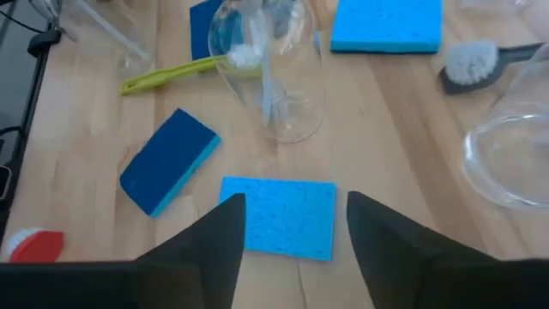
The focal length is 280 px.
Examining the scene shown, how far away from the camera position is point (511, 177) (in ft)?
0.697

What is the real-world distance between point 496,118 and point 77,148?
447mm

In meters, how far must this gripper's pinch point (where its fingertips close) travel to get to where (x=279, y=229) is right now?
0.126

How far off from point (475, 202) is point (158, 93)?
1.135 feet

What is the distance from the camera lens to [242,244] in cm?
9.7

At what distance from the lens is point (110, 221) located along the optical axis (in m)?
0.290

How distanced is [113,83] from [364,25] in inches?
12.80

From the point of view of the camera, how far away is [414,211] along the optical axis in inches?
8.68

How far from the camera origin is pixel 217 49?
180mm

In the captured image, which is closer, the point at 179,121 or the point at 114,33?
the point at 179,121

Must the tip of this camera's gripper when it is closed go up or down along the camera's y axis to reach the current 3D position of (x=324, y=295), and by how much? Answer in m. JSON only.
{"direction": "down", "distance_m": 0.090}

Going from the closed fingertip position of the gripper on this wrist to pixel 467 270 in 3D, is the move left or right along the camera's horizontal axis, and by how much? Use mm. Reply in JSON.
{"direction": "right", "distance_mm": 25}

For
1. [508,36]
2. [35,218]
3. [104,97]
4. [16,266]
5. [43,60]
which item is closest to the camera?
[16,266]

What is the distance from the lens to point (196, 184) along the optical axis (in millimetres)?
280

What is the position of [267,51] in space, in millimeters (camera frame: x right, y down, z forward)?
(-3, -64, 170)

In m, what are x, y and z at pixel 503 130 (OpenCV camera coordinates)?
(0.191, -0.021, 0.227)

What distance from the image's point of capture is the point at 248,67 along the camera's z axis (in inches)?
6.98

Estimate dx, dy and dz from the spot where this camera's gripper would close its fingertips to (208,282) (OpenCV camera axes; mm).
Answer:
(-25, 10, -48)

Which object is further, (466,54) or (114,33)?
(114,33)

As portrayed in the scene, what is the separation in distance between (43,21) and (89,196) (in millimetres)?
397

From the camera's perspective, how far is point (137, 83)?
1.143 feet

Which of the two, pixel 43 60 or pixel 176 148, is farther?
pixel 43 60

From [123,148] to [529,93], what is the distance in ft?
1.328

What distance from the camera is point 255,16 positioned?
0.157 meters

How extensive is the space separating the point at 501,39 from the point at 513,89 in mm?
57

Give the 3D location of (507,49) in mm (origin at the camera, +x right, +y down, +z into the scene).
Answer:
(195, -88, 228)

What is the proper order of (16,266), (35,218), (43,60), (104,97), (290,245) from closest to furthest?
(16,266) < (290,245) < (35,218) < (104,97) < (43,60)
